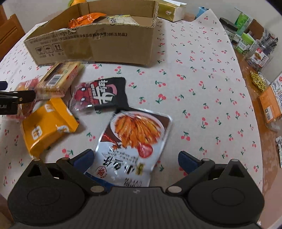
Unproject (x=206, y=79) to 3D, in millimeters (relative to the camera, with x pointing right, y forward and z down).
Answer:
(134, 217, -78)

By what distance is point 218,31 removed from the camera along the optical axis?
27.6 cm

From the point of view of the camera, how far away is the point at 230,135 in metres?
0.17

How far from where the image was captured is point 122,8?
28.6 cm

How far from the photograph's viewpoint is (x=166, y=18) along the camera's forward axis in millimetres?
327

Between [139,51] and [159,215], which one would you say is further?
[139,51]

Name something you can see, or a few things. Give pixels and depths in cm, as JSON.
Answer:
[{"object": "glossy silver fish-strip pouch", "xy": [135, 141], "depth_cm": 15.9}]

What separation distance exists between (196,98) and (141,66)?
4.32 inches

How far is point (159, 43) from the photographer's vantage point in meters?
0.26

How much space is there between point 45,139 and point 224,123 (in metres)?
0.26

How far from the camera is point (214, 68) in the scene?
0.24 m

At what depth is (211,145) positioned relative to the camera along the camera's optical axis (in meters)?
0.16

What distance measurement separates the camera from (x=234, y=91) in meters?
0.21

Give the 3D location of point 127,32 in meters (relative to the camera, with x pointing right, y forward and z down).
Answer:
(-0.012, 0.154, -0.124)

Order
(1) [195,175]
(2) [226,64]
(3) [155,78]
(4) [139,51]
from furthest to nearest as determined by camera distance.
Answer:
(2) [226,64]
(3) [155,78]
(4) [139,51]
(1) [195,175]

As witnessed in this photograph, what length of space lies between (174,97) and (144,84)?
0.05 metres

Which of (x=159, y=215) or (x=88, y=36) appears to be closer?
(x=159, y=215)

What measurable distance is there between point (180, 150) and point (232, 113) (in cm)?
13.0
